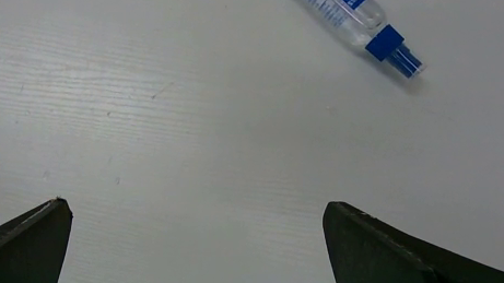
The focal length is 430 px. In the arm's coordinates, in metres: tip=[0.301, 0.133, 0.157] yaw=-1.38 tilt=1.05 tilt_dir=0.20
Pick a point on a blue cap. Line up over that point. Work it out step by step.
Blue cap: pixel (385, 43)
Going straight down, the gripper lands at: (204, 223)
Error right in the image: about 0.127 m
Error up in the image: about 0.122 m
Image right, in the arm's axes = (cos(yaw), sin(yaw)) = (cos(-1.38), sin(-1.38)) = (0.190, -0.982)
Image up, in the arm's axes = (-sin(yaw), cos(yaw)) = (0.982, 0.190)
Move = error right * image right + error up * image up = 0.127 * (0.190, -0.982) + 0.122 * (0.982, 0.190) = (0.144, -0.102) m
New position = tip + move = (0.301, 0.133) + (0.144, -0.102) = (0.445, 0.031) m
Length of the move = sqrt(0.144^2 + (-0.102)^2) = 0.176 m
Already lined up (within 0.02 m)? 0.176 >= 0.02, so no
